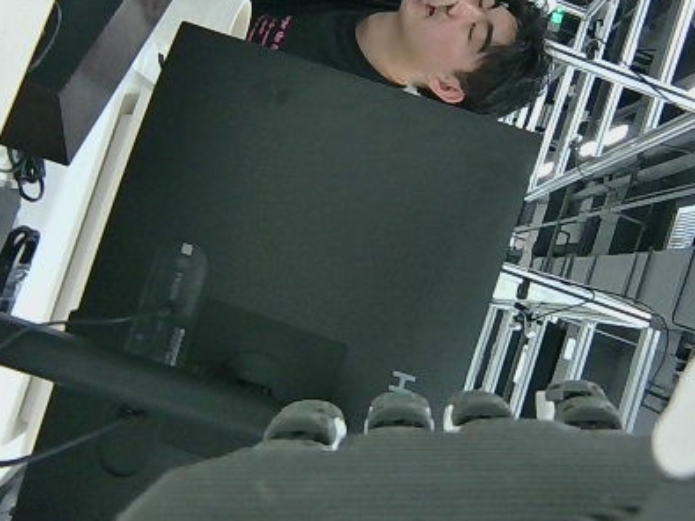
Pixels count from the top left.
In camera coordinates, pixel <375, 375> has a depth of 0.650 metres.
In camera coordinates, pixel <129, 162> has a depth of 0.674 metres.
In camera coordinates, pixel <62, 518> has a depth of 0.686 metres.
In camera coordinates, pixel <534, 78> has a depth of 1.250 metres.
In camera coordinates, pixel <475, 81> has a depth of 1.247 metres.
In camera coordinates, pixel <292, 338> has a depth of 0.656 metres.
